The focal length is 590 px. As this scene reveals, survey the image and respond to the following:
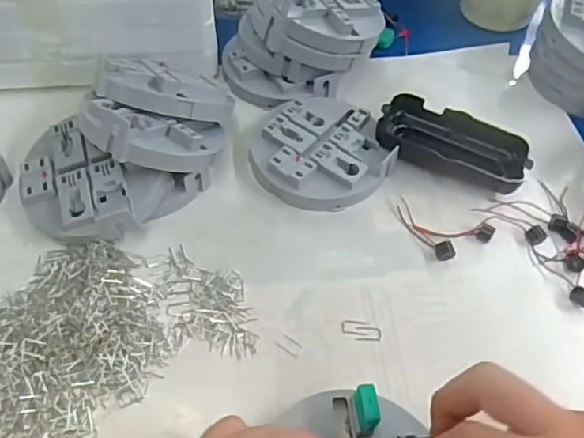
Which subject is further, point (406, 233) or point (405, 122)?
point (405, 122)

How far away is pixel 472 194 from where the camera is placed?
0.443 m

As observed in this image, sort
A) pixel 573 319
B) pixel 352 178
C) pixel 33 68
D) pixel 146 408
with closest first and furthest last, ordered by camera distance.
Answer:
1. pixel 146 408
2. pixel 573 319
3. pixel 352 178
4. pixel 33 68

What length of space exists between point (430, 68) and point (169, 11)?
0.235m

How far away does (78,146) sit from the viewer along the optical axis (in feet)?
1.348

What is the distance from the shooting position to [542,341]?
37.5cm

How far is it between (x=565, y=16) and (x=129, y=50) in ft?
1.132

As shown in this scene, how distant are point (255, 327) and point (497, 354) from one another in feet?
0.494

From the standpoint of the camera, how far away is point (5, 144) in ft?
1.494

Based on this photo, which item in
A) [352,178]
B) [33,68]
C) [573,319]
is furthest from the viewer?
[33,68]

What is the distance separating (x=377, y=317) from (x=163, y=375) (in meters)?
0.138

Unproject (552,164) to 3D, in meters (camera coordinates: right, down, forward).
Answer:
(0.206, -0.043, 0.474)

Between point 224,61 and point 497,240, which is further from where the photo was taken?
point 224,61

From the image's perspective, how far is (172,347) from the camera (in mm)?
358

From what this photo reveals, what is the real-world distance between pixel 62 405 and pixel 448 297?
248 mm

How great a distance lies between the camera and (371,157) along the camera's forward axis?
43.9 centimetres

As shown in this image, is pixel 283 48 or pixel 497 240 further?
pixel 283 48

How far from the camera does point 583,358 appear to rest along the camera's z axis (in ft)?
1.212

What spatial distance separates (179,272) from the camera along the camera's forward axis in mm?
392

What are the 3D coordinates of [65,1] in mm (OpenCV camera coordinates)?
(-163, -157, 419)

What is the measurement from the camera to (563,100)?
0.496 m

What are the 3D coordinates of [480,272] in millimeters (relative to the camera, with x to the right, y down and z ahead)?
(128, 36, 404)

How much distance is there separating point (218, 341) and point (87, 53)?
0.261 meters
